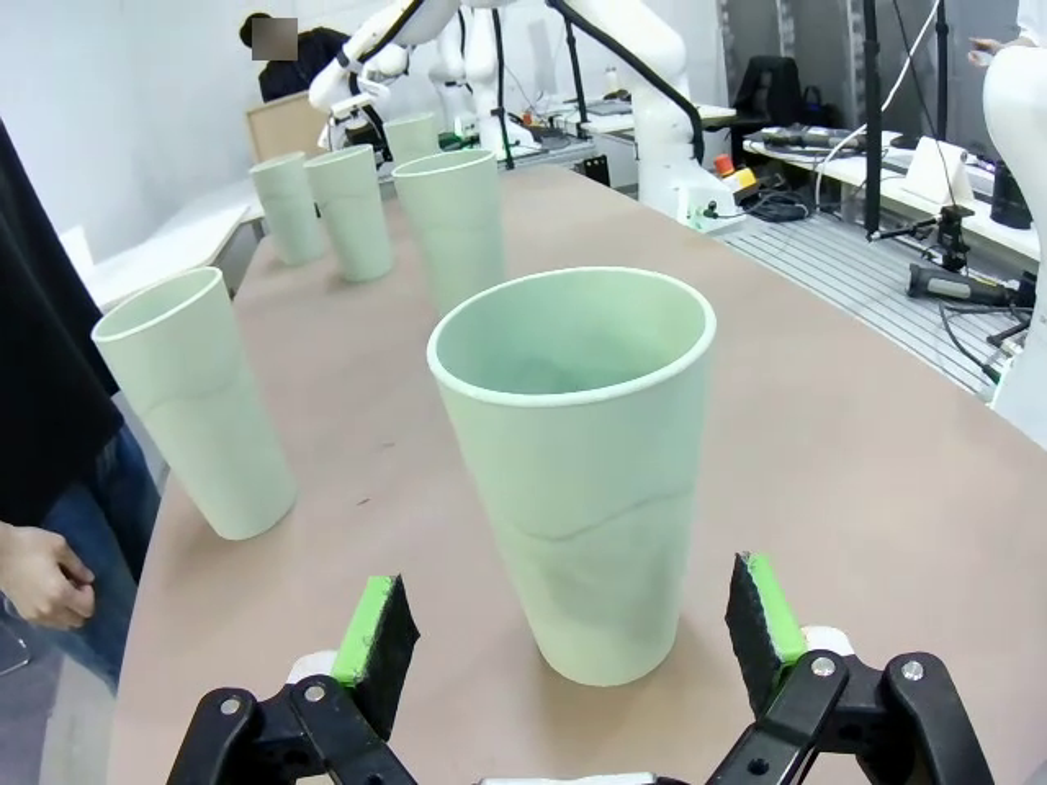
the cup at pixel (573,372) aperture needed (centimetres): 7
